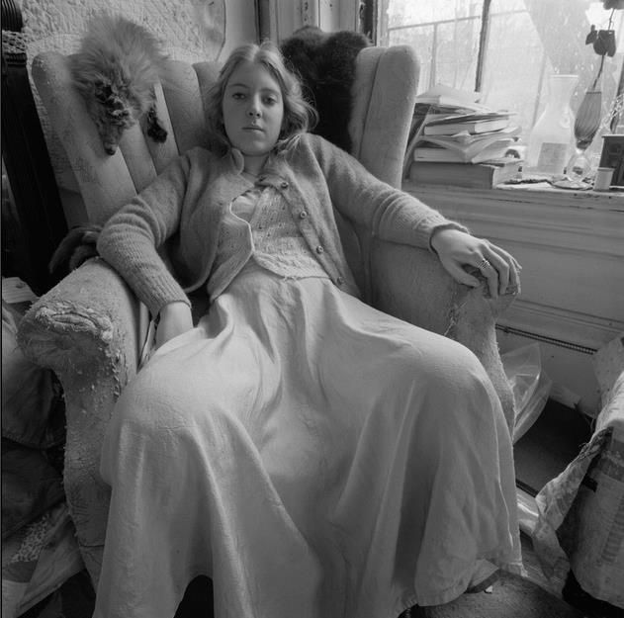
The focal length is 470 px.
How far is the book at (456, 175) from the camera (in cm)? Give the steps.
Endpoints: (406, 175), (520, 173)
Physical size ≈ 38.8 cm
Size in pixels = √((520 - 406)² + (175 - 173)²) = 114 px
Depth = focal length · physical size / size in pixels = 470 · 38.8 / 114 = 160.0 cm
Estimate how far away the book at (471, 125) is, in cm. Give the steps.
Endpoints: (423, 128), (509, 121)
Physical size ≈ 28.0 cm
Size in pixels = √((509 - 423)² + (128 - 121)²) = 86 px
Depth = focal length · physical size / size in pixels = 470 · 28.0 / 86 = 153.0 cm
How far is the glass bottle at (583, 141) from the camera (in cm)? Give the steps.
Endpoints: (595, 88), (572, 182)
Physical size ≈ 30.5 cm
Size in pixels = √((595 - 572)² + (182 - 88)²) = 97 px
Depth = focal length · physical size / size in pixels = 470 · 30.5 / 97 = 147.8 cm
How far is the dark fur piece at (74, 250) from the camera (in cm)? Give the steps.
Endpoints: (48, 265), (100, 231)
Physical size ≈ 14.7 cm
Size in pixels = √((100 - 48)² + (265 - 231)²) = 62 px
Depth = focal length · physical size / size in pixels = 470 · 14.7 / 62 = 111.4 cm
